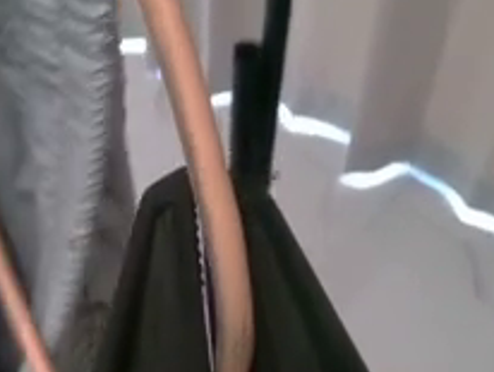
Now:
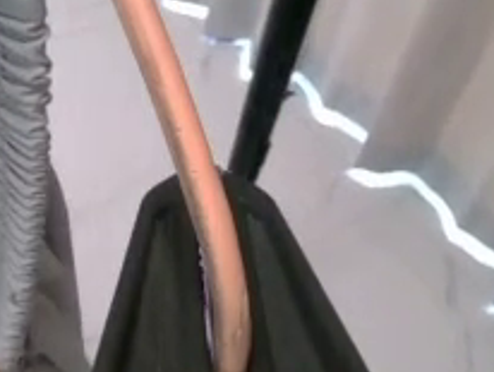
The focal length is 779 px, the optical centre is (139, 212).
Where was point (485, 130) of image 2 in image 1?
[474, 106]
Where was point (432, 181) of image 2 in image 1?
[429, 166]
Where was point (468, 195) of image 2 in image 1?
[472, 174]
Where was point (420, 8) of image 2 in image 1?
out of view
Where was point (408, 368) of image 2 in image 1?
out of view
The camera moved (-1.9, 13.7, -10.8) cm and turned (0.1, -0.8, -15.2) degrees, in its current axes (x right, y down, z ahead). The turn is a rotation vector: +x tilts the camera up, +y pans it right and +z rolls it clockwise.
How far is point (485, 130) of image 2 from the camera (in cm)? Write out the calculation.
In image 1: (474, 106)
Lens distortion: small
Corrected for the turn = (474, 106) rotated by (-0.1, 0.8, 15.2) degrees = (503, 200)
Disparity in y = 200 − 130 = 70 px
Pixels from centre = 200 − 212 = -12 px
Depth = (focal length × move down − pixels from centre × move ahead) ÷ disparity = (779 × 13.7 − (-12) × (-10.8)) ÷ 70 = (10672.3 − 129.6) ÷ 70 = 10542.7 ÷ 70 = 150.6 cm
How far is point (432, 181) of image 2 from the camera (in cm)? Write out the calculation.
In image 1: (429, 166)
Lens distortion: small
Corrected for the turn = (429, 166) rotated by (-0.1, 0.8, 15.2) degrees = (443, 247)
Disparity in y = 247 − 181 = 66 px
Pixels from centre = 247 − 212 = 35 px
Depth = (focal length × move down − pixels from centre × move ahead) ÷ disparity = (779 × 13.7 − 35 × (-10.8)) ÷ 66 = (10672.3 − (-378)) ÷ 66 = 11050.3 ÷ 66 = 167.4 cm
